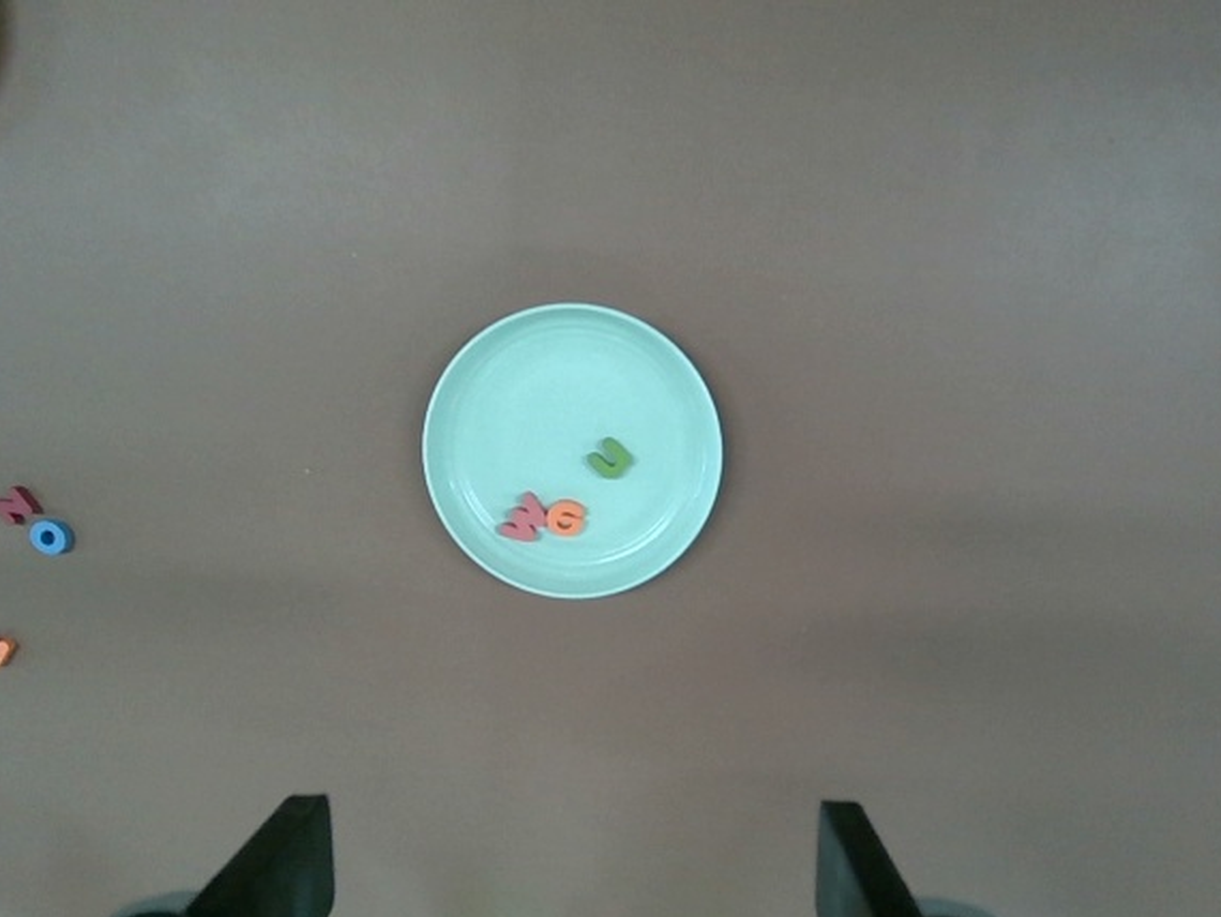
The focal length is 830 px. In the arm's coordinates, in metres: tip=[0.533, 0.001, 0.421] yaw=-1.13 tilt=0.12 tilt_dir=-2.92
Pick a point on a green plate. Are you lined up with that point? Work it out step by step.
Green plate: pixel (510, 397)
Spot straight below the gripper: (630, 464)
Error right in the picture ≈ -0.080 m
Error up in the picture ≈ 0.046 m
Picture right, in the arm's axes = (cos(yaw), sin(yaw)) = (cos(-1.13), sin(-1.13)) = (0.427, -0.904)
Picture up, in the arm's axes = (-sin(yaw), cos(yaw)) = (0.904, 0.427)
Move = error right × picture right + error up × picture up = -0.080 × (0.427, -0.904) + 0.046 × (0.904, 0.427) = (0.007, 0.092) m
Goal = tip + move = (0.533, 0.001) + (0.007, 0.092) = (0.540, 0.093) m
Distance to move = √(0.007² + 0.092²) = 0.092 m
Lined up (within 0.02 m)? 0.092 ≥ 0.02, so no
